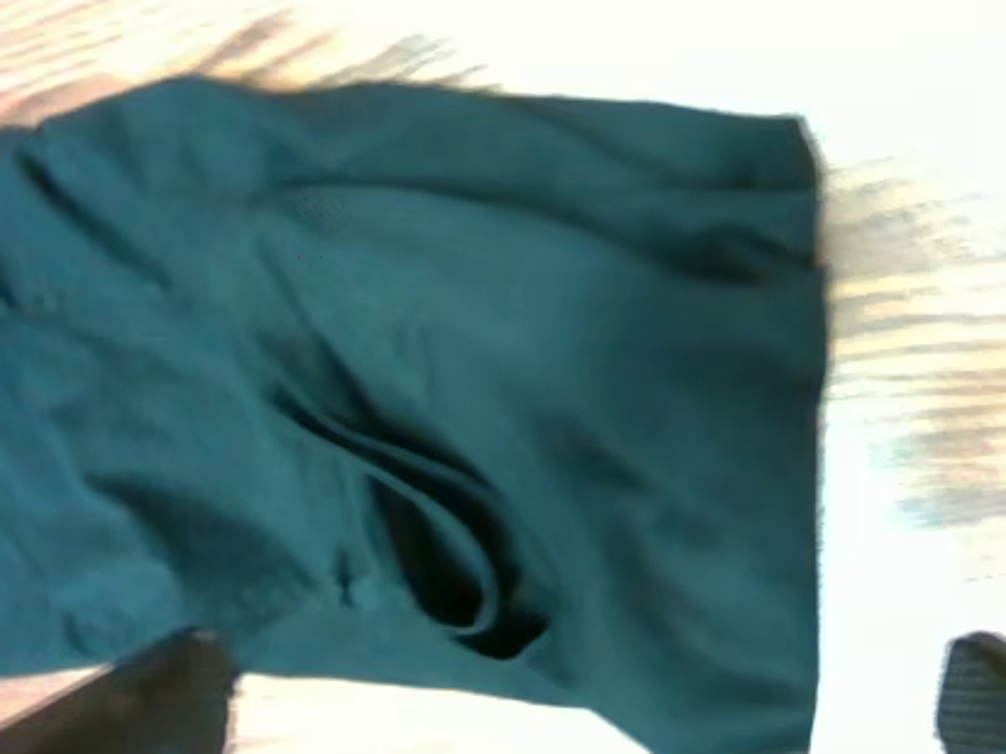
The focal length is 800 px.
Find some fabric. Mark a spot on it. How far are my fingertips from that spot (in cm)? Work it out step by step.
Where the fingertips would meet: at (581, 672), depth ~ 9.5 cm
Fabric: at (338, 362), depth ~ 27.5 cm
Forward = object depth - fingertip depth = 27.5 - 9.5 = 18.0 cm
Right of the fingertips ~ -8.5 cm
Down from the fingertips ~ -4.2 cm
Distance = sqrt(forward**2 + right**2 + down**2) = sqrt(18.0**2 + (-8.5)**2 + (-4.2)**2) = 20.3 cm
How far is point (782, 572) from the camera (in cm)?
26.4
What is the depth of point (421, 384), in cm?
26.6
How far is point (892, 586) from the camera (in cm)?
26.4
